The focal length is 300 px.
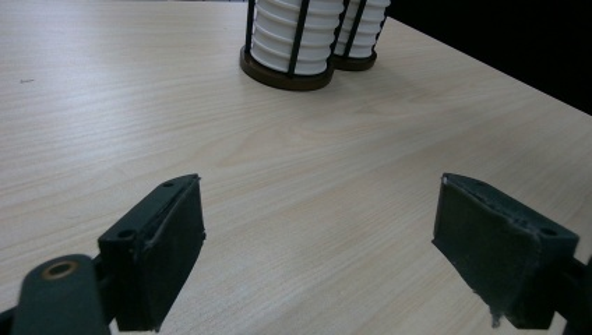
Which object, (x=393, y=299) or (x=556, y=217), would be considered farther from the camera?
(x=556, y=217)

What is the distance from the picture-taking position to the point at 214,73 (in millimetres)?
300

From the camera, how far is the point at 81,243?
14.8cm

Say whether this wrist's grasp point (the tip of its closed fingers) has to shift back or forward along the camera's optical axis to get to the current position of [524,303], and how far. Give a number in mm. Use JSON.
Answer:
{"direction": "back", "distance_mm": 47}

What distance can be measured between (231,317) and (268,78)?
220mm

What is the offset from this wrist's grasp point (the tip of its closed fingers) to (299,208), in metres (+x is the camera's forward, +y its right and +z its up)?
(0.077, -0.008, -0.018)

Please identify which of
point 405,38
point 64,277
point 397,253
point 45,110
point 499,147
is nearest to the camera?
point 64,277

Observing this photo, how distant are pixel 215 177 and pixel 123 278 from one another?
13.6cm

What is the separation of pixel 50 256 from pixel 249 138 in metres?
0.138

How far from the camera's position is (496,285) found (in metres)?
0.074

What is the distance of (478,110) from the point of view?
34.5cm

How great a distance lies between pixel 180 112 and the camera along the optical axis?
24.3 centimetres

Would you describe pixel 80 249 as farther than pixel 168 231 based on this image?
Yes

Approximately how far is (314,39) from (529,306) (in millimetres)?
262

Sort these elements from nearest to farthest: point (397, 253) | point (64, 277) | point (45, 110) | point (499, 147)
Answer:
point (64, 277), point (397, 253), point (45, 110), point (499, 147)

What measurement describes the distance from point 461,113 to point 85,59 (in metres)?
0.382

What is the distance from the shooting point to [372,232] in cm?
18.7

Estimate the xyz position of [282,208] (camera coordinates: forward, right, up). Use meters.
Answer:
(0.188, -0.008, -0.025)

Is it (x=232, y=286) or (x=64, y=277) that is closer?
(x=64, y=277)

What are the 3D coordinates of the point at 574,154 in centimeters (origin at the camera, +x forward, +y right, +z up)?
(30.8, 28.5, 1.4)

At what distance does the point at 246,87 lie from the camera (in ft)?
0.957

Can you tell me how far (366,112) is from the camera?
29.7 cm

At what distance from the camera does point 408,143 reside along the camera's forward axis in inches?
10.61

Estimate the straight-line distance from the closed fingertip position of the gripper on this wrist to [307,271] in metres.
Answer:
0.066

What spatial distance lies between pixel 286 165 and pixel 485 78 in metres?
0.364

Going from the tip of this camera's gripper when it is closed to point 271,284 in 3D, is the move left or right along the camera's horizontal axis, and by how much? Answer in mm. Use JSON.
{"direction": "left", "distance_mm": 22}

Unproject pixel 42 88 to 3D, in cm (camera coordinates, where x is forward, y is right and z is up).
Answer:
(23.4, -19.7, 6.2)
